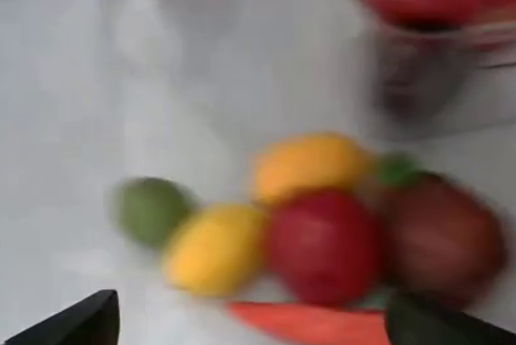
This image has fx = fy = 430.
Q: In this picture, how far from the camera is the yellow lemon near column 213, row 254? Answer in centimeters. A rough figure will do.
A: 25cm
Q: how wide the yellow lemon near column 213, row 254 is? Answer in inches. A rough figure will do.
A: 2in
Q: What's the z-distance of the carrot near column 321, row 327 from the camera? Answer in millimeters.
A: 242mm
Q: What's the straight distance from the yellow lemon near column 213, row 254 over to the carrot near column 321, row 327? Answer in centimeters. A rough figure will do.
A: 7cm
